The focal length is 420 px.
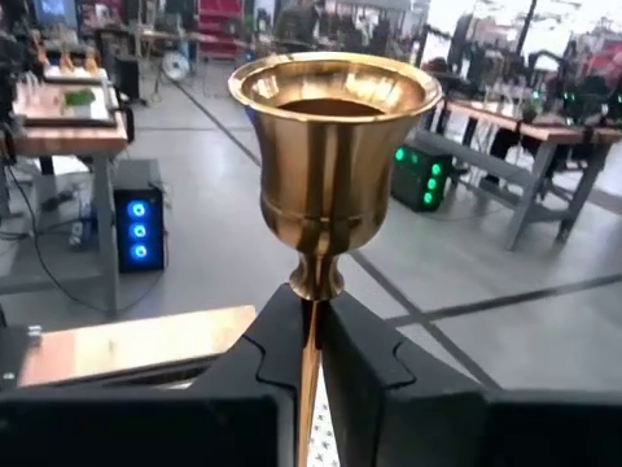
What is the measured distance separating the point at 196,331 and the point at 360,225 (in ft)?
1.955

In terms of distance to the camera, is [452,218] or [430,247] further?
[452,218]

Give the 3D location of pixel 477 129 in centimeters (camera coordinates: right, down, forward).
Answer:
(146.7, -92.7, 385.8)

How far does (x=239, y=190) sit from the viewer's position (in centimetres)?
343.7

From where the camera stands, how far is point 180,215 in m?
2.882

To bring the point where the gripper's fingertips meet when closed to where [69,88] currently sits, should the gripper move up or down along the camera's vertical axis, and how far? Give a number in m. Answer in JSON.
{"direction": "up", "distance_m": 0.650}

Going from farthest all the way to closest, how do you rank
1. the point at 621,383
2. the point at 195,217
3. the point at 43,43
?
the point at 195,217
the point at 621,383
the point at 43,43

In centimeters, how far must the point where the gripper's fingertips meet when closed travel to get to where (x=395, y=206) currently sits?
356.5

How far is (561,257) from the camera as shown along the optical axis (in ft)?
10.303

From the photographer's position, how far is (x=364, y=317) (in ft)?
0.279

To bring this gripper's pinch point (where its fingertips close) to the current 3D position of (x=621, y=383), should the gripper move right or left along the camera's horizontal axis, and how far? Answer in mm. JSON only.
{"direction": "right", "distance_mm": 1401}

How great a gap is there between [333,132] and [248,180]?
364.4cm

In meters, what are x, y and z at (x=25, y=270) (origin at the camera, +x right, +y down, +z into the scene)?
(-1.237, 0.160, 1.705)

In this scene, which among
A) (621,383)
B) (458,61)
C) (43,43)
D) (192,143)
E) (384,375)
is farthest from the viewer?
(192,143)

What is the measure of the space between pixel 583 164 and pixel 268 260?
2604 millimetres

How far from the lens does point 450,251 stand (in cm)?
300.5

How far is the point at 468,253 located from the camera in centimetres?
300.2

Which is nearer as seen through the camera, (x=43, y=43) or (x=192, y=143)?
(x=43, y=43)

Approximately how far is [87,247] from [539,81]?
3372 millimetres

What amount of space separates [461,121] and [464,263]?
1.674 meters

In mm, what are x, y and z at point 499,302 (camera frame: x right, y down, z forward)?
(1072, 396, 2499)

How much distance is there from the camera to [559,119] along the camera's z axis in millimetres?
3095

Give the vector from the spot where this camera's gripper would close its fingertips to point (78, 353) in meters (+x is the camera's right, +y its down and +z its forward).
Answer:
(-0.322, 0.147, 0.441)

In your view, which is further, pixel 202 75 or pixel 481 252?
pixel 202 75

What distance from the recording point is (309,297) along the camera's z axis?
0.096 m

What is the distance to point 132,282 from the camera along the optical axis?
212.3 centimetres

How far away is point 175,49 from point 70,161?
166.75 inches
